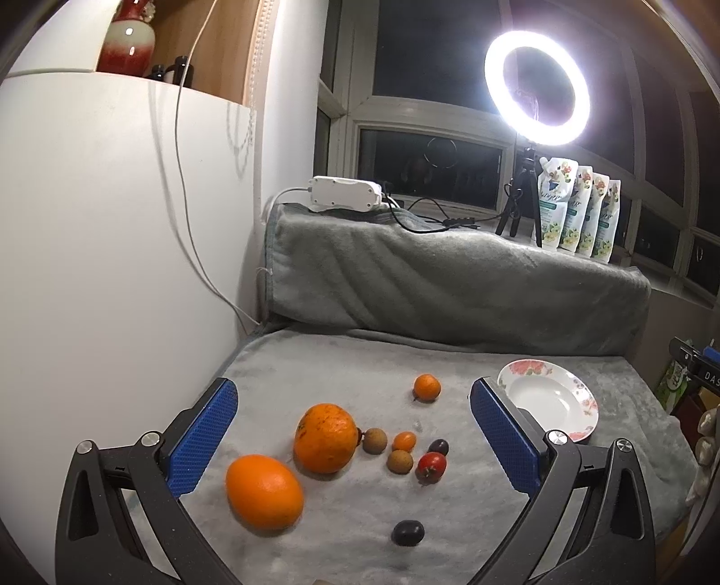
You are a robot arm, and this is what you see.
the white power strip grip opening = 51 mm
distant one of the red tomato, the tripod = The tripod
